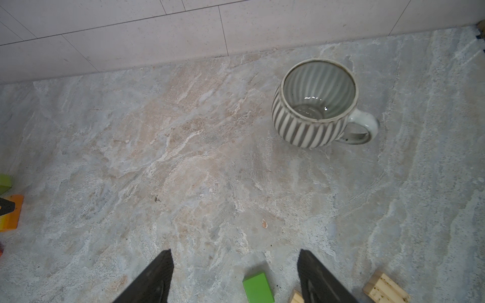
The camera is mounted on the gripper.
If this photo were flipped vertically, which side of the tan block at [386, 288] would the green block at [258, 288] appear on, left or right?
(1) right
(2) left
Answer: 2
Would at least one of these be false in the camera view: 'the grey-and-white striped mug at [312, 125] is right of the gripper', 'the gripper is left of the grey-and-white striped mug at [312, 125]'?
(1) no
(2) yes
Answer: 1
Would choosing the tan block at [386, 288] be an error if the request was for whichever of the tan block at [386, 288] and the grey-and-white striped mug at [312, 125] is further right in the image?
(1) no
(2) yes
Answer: 1
